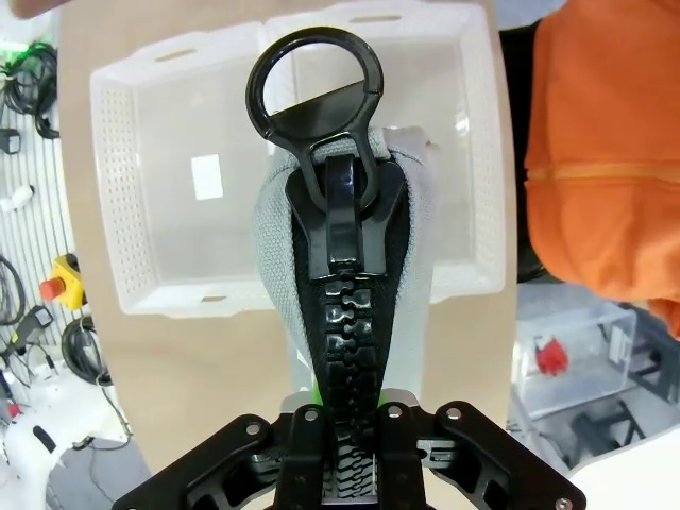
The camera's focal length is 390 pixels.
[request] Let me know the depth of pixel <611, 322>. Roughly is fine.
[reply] Maybe 131 centimetres.
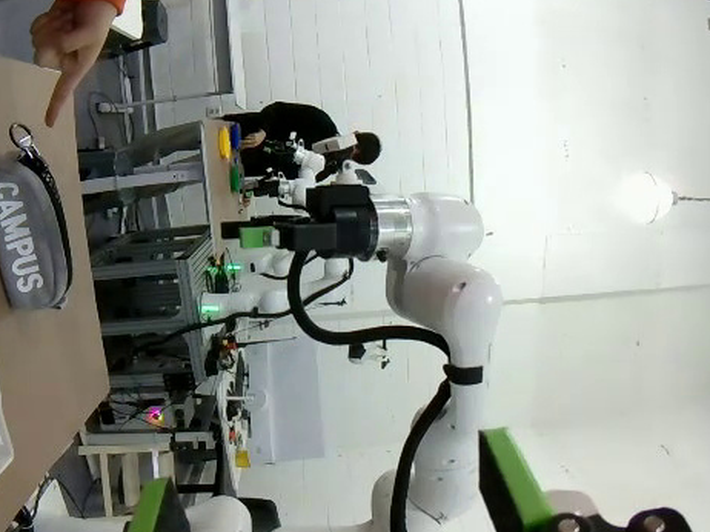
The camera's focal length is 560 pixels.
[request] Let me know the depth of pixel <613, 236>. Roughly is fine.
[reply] Maybe 400 centimetres.
